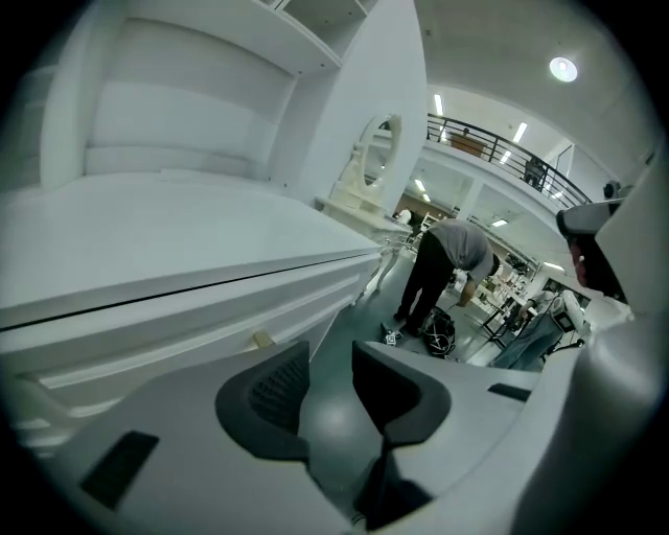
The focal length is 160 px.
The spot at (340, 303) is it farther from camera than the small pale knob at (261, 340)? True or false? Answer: true
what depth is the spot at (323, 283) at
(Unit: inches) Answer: 9.3in
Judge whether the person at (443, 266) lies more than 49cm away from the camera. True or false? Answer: true
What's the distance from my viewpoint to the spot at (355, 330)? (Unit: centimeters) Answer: 118.1cm
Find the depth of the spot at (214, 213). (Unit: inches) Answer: 7.9in
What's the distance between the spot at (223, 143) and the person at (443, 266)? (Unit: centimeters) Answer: 143.3cm
